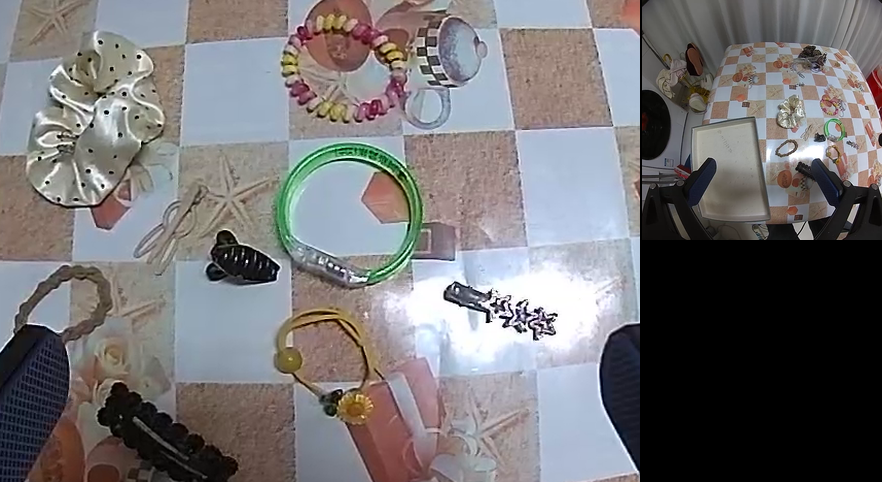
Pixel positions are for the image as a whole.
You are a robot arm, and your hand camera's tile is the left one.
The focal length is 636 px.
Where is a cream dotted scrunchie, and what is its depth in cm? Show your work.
Pixel: (93, 119)
Opposite edges: (69, 209), (133, 42)
Apparent size = √((133 - 69)² + (209 - 42)²) = 179 px
Actual size ≈ 10.3 cm
Distance from the camera = focal length · actual size / apparent size = 636 · 10.3 / 179 = 36.6 cm
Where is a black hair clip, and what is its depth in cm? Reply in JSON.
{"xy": [165, 444], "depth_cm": 30.2}
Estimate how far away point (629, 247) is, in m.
0.33
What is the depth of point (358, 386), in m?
0.31
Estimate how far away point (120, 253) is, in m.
0.34
